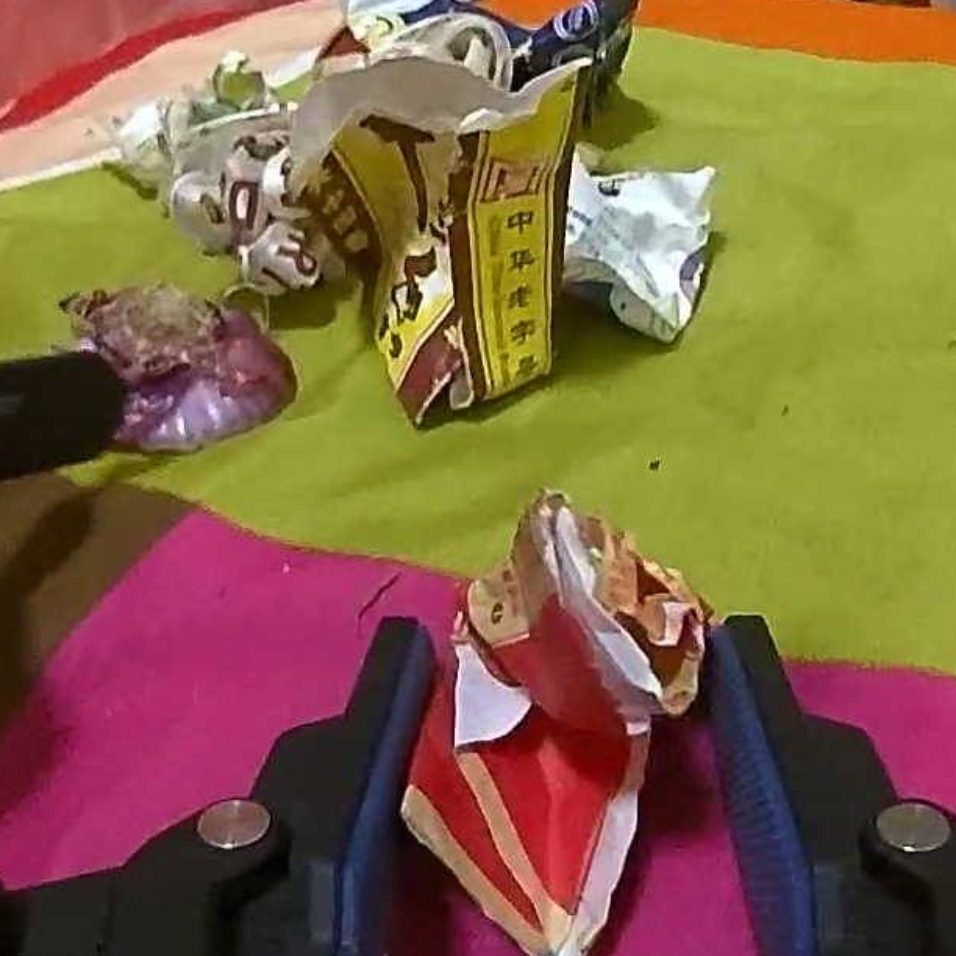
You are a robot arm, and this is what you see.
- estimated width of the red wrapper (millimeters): 24
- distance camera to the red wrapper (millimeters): 103
